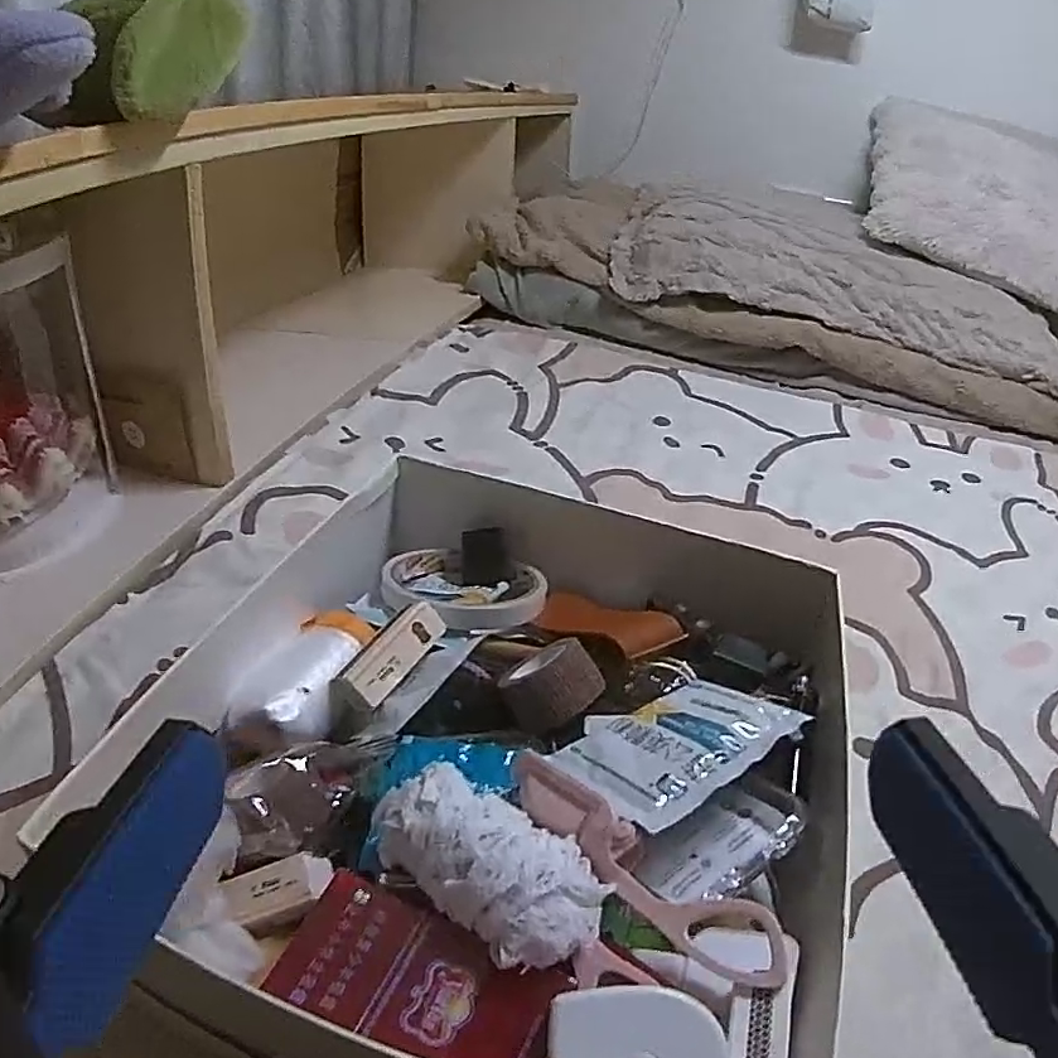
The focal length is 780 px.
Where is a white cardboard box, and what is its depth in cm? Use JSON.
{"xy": [621, 559], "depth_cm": 43.0}
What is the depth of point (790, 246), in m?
0.960
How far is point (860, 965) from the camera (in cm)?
29.9
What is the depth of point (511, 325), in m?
1.023
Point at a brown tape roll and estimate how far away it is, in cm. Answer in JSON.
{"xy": [558, 685], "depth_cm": 32.0}
